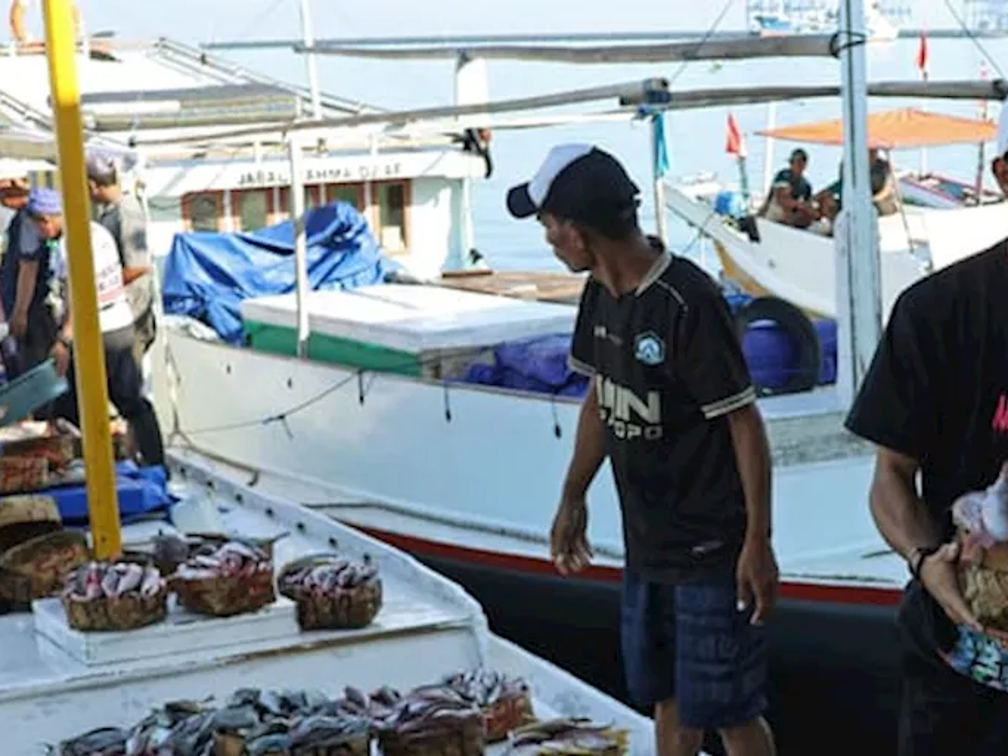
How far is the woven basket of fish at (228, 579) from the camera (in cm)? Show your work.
Edge pixels: (168, 578), (275, 578)
True size ≈ 37.6 cm
Size in pixels = 275 - 168 = 107 px
Focal length ≈ 2000 px
Depth = focal length × true size / size in pixels = 2000 × 37.6 / 107 = 702.8 cm
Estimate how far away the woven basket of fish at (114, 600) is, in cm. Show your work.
Edge pixels: (60, 599), (169, 592)
True size ≈ 37.7 cm
Size in pixels = √((169 - 60)² + (599 - 592)²) = 109 px
Depth = focal length × true size / size in pixels = 2000 × 37.7 / 109 = 691.7 cm
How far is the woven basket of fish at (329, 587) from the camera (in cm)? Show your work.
Edge pixels: (276, 587), (383, 587)
True size ≈ 38.4 cm
Size in pixels = 383 - 276 = 107 px
Depth = focal length × true size / size in pixels = 2000 × 38.4 / 107 = 717.8 cm
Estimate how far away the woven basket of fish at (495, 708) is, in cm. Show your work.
Edge pixels: (453, 674), (504, 740)
True size ≈ 27.9 cm
Size in pixels = √((504 - 453)² + (740 - 674)²) = 83 px
Depth = focal length × true size / size in pixels = 2000 × 27.9 / 83 = 672.3 cm
